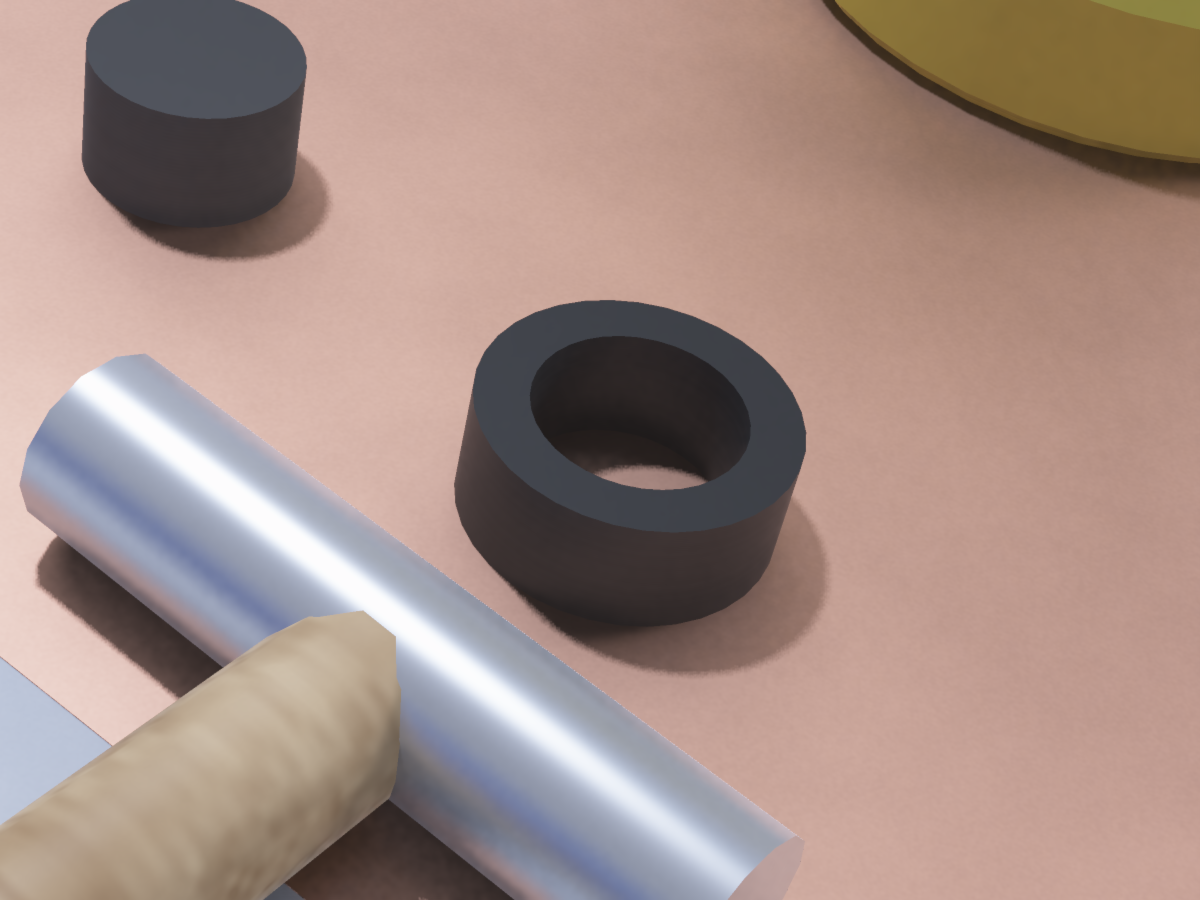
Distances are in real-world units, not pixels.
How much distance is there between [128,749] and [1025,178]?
0.732 ft

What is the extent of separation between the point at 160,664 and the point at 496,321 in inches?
3.53

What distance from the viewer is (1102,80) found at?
1.398 feet

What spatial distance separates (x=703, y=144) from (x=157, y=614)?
15.5cm

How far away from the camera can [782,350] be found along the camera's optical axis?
0.379 meters

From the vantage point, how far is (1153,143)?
1.422 ft

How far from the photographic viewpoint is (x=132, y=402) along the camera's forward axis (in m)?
0.305

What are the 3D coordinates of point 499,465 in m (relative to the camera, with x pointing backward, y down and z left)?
(-0.322, 0.002, 0.014)

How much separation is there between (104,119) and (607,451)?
0.312 feet

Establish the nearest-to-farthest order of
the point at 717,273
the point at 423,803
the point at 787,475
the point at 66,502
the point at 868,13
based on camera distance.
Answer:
the point at 423,803 → the point at 66,502 → the point at 787,475 → the point at 717,273 → the point at 868,13

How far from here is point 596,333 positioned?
34.4cm

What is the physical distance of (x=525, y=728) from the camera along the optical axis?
0.278 meters

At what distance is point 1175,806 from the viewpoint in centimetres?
32.3

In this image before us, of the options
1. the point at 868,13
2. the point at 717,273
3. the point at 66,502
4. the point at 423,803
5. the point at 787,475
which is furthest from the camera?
the point at 868,13

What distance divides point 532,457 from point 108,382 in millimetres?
58

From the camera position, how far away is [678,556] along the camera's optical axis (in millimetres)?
320

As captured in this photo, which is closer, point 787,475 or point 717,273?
point 787,475

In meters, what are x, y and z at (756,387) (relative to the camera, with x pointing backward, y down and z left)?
(-0.342, -0.009, -0.023)

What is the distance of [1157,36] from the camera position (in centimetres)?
41.8

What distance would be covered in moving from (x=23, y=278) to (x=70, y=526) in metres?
0.067

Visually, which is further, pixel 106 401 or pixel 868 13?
pixel 868 13

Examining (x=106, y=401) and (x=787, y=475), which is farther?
(x=787, y=475)

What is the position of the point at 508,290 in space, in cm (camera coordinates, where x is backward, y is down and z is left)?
(-37.8, -2.6, 1.5)
